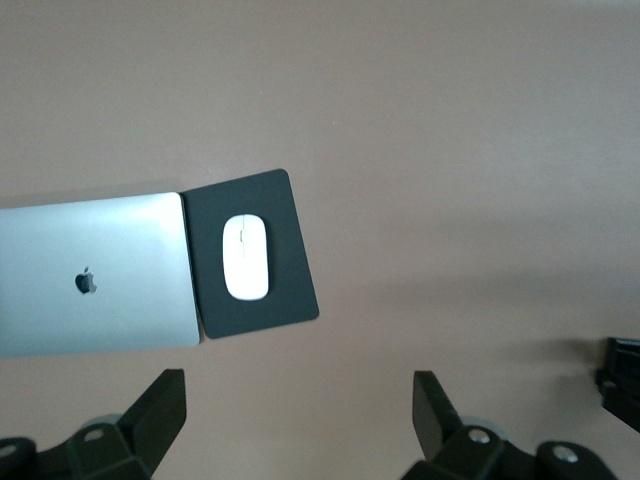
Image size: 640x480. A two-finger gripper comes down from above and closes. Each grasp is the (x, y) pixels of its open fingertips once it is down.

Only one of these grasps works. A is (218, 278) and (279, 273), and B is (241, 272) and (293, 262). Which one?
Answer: A

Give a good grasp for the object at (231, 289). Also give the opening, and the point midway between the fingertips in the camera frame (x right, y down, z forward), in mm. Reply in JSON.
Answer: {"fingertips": [[218, 256], [276, 255]], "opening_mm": 78, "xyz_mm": [-101, 15, 519]}

